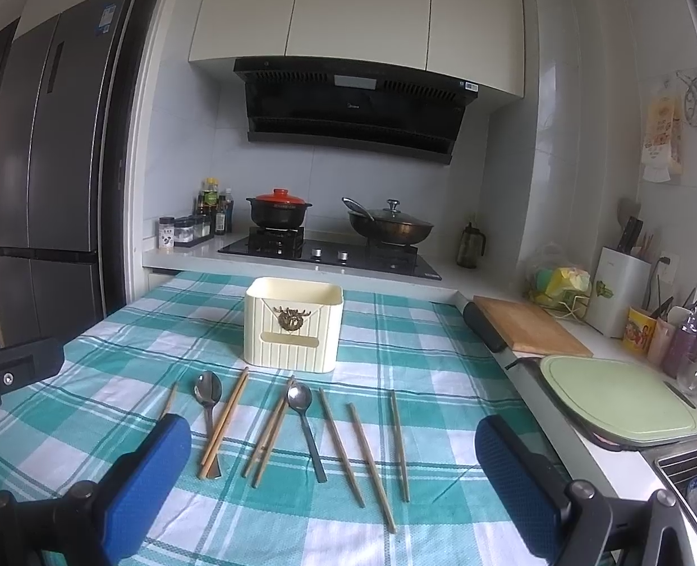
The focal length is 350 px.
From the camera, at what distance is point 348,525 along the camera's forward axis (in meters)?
0.283

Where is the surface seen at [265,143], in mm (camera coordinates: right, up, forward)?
(-376, 651, 1475)

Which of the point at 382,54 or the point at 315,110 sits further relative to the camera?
the point at 315,110

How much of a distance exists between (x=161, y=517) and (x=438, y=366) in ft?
1.803

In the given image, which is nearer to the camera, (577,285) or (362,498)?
(362,498)

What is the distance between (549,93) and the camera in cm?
92.7

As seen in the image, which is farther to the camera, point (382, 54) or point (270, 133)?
point (270, 133)

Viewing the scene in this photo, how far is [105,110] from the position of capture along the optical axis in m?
0.820

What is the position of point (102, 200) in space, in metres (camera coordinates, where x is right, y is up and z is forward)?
(-0.796, 0.292, 0.899)

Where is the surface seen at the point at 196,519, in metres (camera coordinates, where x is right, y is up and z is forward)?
(-0.147, -0.227, 0.253)

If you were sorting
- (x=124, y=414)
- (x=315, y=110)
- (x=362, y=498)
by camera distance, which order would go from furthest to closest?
(x=315, y=110)
(x=124, y=414)
(x=362, y=498)

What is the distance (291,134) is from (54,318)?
1.275 meters

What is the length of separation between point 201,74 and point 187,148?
0.340 meters

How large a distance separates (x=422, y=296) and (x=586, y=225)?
2.031ft

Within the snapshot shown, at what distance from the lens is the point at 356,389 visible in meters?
0.543

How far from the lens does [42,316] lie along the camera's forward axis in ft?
3.370

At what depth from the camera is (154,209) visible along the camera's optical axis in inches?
41.64

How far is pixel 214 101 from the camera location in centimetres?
134.9

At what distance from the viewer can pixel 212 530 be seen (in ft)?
0.806

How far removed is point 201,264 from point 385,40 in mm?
1011

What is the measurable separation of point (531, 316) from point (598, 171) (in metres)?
0.579

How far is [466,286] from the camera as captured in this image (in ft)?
3.587

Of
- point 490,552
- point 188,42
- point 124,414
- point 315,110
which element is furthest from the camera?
point 315,110
